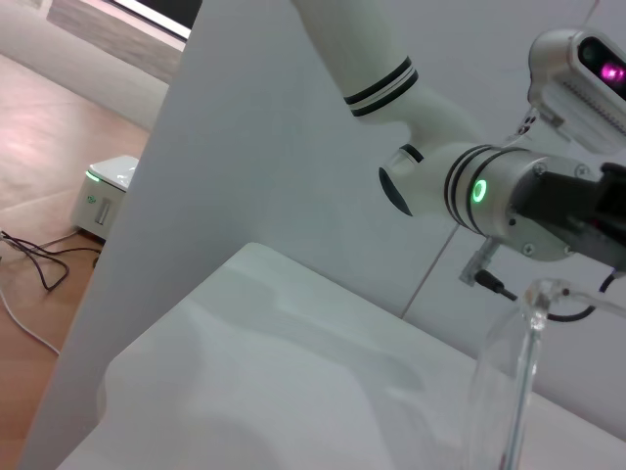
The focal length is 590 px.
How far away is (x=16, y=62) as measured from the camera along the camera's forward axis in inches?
148.88

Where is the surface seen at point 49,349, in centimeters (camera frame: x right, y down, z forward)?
(-68.1, 28.2, 150.9)

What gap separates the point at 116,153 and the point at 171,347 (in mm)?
2873

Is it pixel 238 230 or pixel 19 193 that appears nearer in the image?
pixel 238 230

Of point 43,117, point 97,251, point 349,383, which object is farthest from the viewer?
point 43,117

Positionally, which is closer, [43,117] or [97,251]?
[97,251]

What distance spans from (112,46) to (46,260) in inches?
144.91

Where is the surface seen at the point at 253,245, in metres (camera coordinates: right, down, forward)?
(-0.082, 0.010, 0.739)

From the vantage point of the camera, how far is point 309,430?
1.492 ft

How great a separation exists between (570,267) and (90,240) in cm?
180.6

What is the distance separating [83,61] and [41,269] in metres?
2.875

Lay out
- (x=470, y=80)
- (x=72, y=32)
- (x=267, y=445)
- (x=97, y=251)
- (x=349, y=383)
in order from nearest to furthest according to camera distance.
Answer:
(x=267, y=445), (x=349, y=383), (x=470, y=80), (x=97, y=251), (x=72, y=32)

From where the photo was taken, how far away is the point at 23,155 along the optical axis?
100.41 inches

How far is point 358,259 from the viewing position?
29.39 inches

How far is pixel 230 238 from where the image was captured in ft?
2.480

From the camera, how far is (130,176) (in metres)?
2.201

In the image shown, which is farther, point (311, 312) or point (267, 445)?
point (311, 312)

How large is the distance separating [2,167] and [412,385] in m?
2.208

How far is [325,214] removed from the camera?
0.733 metres

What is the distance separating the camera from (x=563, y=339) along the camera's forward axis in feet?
2.449

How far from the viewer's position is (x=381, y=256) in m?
0.741

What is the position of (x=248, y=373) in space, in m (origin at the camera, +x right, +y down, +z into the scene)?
(-0.057, 0.111, 0.484)

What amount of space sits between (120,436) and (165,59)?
483.8 centimetres
